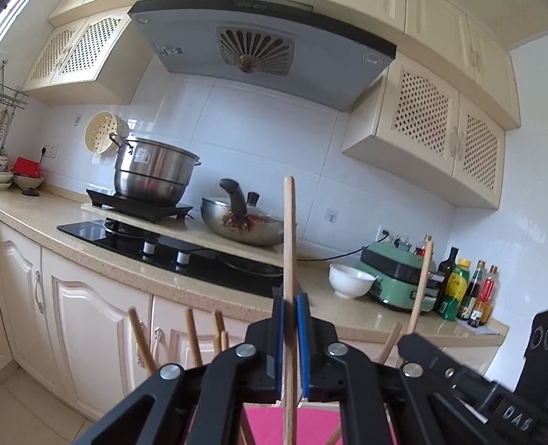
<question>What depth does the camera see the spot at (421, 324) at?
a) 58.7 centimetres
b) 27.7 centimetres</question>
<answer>a)</answer>
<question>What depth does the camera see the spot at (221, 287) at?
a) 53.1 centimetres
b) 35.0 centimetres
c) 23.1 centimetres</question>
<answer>a)</answer>
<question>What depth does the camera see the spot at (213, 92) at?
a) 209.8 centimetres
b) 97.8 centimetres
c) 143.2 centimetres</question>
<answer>b)</answer>
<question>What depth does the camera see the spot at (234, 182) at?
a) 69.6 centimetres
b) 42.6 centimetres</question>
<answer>b)</answer>
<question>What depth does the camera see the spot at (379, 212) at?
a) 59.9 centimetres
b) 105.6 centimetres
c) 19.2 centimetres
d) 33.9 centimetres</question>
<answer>b)</answer>
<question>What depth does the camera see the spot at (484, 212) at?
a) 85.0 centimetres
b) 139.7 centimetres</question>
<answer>a)</answer>
